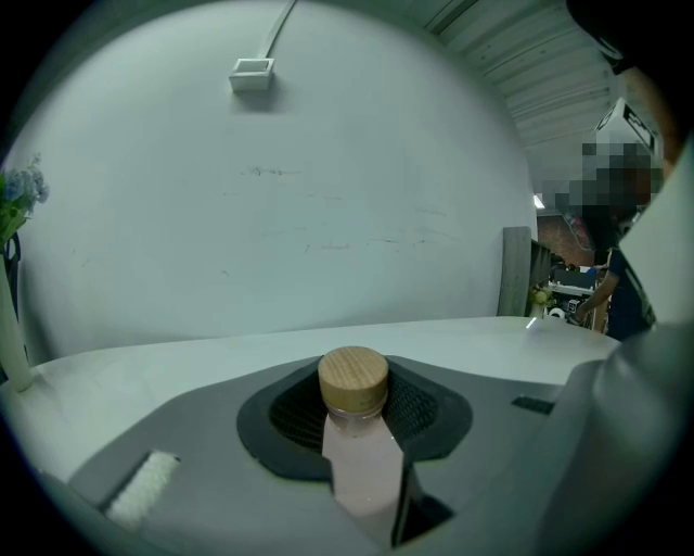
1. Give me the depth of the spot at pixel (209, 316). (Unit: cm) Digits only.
24.5
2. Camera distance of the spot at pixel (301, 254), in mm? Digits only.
298
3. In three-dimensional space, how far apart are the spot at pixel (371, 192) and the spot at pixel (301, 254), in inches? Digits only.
7.9
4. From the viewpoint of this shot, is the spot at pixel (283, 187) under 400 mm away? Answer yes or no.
Yes
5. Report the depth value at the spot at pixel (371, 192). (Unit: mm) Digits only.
332
